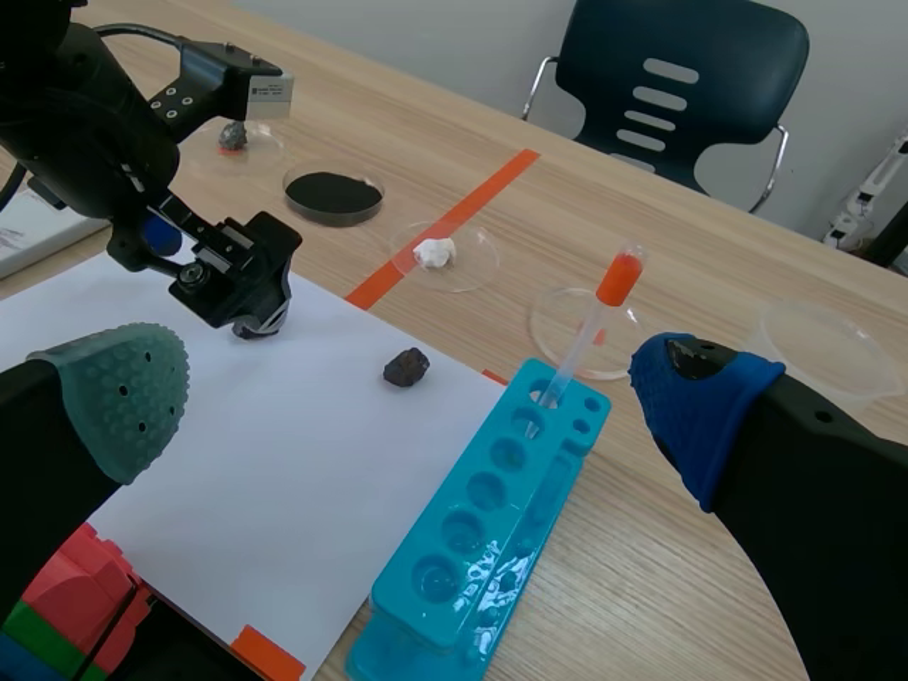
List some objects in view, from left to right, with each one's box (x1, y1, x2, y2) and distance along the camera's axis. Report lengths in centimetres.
white paper sheet: [0, 255, 502, 680]; 30.4 cm
green plastic block: [1, 602, 106, 681]; 19.5 cm
red plastic block: [23, 524, 149, 672]; 21.3 cm
clear petri dish: [180, 118, 285, 179]; 49.7 cm
dark brown rock: [218, 122, 248, 152]; 50.0 cm
petri dish with black powder: [284, 160, 384, 227]; 48.4 cm
blue test tube rack: [346, 360, 610, 681]; 20.4 cm
dark brown rock: [383, 348, 430, 387]; 34.6 cm
clear petri dish: [389, 221, 501, 292]; 45.8 cm
white powder clump: [413, 238, 455, 270]; 43.7 cm
dark blue chair: [522, 0, 809, 213]; 109.1 cm
clear petri dish: [529, 288, 657, 380]; 43.0 cm
plastic tube with orange cap: [539, 244, 647, 407]; 22.8 cm
clear petri dish: [745, 301, 905, 413]; 46.2 cm

